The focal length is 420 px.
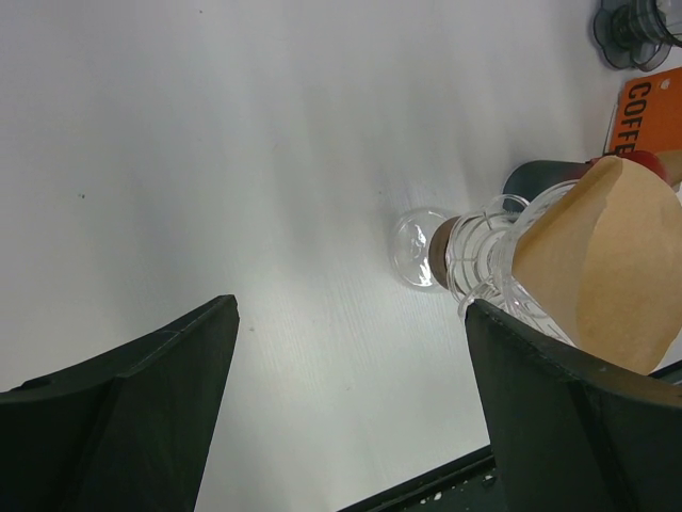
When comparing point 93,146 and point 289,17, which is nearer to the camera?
point 93,146

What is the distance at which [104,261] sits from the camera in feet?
1.210

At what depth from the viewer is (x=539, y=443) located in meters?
0.089

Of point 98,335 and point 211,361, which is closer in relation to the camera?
point 211,361

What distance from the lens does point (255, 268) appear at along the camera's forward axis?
402 millimetres

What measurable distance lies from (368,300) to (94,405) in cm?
37.0

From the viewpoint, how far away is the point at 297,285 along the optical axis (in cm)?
41.3

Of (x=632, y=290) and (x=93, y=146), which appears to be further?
(x=93, y=146)

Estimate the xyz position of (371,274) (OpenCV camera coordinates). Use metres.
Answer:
(0.026, 0.019, 0.432)

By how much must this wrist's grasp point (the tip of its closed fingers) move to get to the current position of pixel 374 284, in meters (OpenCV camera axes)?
(0.028, 0.009, 0.284)

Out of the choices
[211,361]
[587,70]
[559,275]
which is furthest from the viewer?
[587,70]

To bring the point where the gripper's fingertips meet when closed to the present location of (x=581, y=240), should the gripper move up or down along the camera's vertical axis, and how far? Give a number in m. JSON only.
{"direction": "up", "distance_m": 0.027}

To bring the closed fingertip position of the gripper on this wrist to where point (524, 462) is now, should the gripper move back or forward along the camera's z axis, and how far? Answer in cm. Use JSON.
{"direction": "back", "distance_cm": 5.2}

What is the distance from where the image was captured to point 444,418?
1.527 feet

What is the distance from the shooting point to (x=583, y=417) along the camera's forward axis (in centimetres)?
7.3

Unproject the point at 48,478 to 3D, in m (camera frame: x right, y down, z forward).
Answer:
(-0.045, 0.033, 0.062)

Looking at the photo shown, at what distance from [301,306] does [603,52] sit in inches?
17.85

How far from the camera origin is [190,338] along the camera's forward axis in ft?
0.353

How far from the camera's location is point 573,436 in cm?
7.6

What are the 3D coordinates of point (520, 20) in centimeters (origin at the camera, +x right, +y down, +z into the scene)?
(19.2, -25.9, 45.3)

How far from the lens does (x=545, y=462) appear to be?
0.087 meters

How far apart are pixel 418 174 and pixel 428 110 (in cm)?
6.8

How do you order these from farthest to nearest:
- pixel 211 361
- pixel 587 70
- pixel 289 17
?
pixel 587 70, pixel 289 17, pixel 211 361

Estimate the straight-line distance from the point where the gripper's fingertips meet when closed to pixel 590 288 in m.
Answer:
0.131

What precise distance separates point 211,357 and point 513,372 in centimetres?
8.4

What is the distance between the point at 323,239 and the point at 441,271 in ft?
0.416

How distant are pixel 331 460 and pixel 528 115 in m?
0.432
